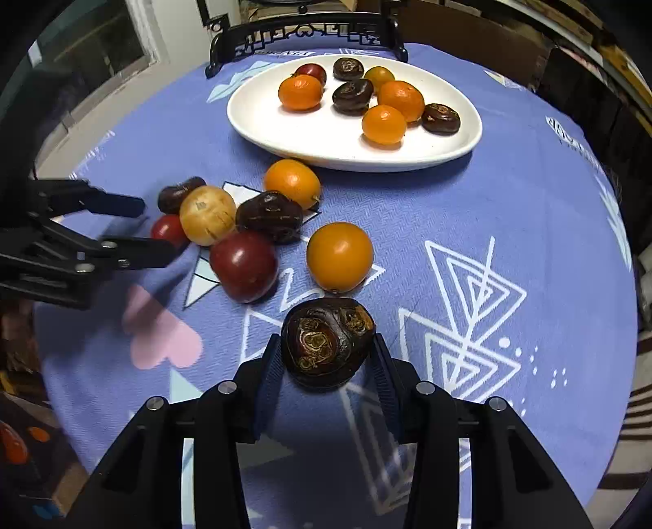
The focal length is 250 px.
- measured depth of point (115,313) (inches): 5.7
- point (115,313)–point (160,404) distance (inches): 5.5
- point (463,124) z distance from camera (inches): 7.4
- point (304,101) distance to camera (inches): 7.9
